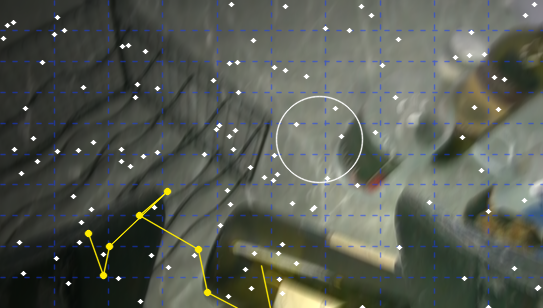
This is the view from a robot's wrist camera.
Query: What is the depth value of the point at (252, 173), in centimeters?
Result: 48.2
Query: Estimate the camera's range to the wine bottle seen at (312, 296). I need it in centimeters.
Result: 25.1
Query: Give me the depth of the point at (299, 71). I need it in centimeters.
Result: 58.3
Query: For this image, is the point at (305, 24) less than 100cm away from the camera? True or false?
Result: true
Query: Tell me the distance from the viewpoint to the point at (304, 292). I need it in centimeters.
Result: 25.3
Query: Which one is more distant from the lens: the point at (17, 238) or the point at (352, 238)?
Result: point at (352, 238)
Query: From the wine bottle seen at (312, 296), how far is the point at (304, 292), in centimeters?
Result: 0.6
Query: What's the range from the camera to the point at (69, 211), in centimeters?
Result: 43.0
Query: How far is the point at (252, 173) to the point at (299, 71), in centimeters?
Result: 18.5
